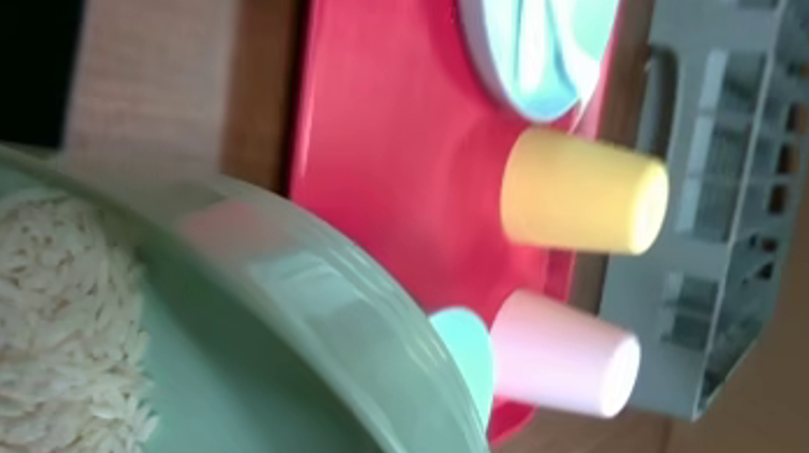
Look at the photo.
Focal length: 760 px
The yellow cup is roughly 0.063 m across.
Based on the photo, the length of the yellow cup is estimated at 0.095 m.
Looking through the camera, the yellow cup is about 0.426 m away.
